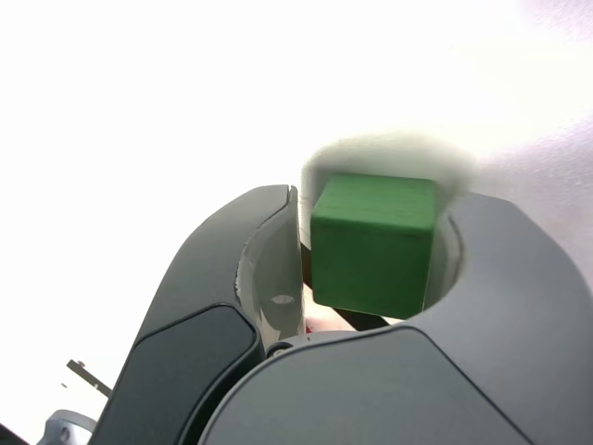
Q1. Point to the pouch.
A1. No pouch in view, so I can't say.

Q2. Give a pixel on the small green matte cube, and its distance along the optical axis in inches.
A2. [372, 242], 4 inches

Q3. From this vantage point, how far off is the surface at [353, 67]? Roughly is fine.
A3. 5 inches

